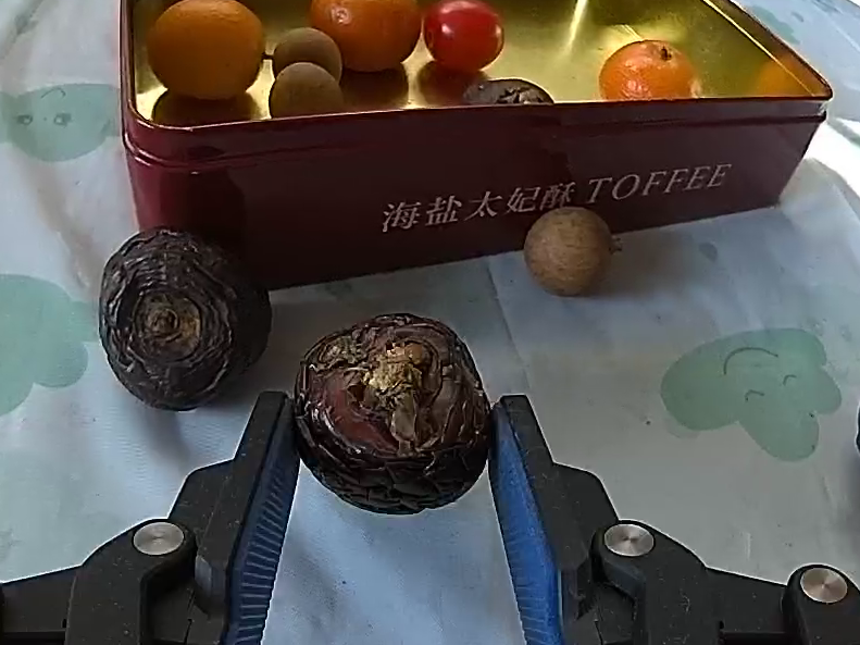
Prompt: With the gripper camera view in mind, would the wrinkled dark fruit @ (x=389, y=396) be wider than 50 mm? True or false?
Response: False

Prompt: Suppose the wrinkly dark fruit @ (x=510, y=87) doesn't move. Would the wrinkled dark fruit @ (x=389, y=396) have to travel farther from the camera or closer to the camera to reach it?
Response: farther

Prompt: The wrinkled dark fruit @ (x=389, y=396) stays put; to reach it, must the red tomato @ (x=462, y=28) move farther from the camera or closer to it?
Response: closer

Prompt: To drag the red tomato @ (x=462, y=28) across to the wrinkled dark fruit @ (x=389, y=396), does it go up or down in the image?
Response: down

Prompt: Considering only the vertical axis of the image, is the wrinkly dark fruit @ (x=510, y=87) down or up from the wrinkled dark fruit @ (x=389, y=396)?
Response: up

